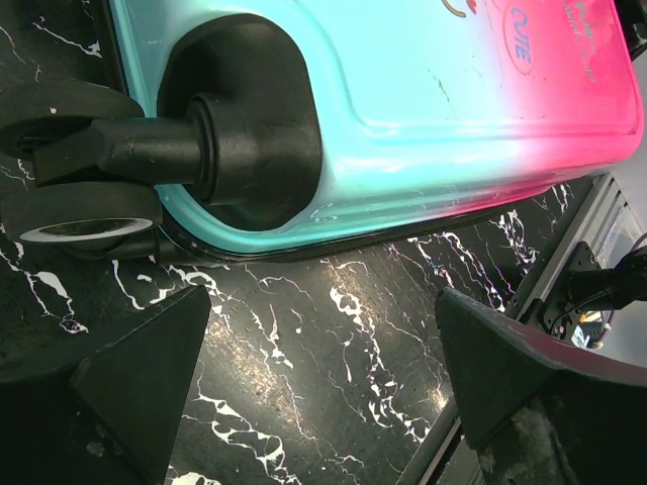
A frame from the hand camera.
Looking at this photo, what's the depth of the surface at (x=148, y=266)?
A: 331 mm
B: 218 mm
A
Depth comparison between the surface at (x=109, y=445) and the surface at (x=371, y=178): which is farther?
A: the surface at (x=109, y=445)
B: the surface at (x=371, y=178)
B
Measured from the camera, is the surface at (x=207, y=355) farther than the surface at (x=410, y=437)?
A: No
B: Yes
A
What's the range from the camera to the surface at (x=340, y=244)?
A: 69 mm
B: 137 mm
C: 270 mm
C
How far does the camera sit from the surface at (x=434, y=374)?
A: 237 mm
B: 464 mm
B
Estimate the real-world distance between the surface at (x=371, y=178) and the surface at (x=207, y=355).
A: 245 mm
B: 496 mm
A
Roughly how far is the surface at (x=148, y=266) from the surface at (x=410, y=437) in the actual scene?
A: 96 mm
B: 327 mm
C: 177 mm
B
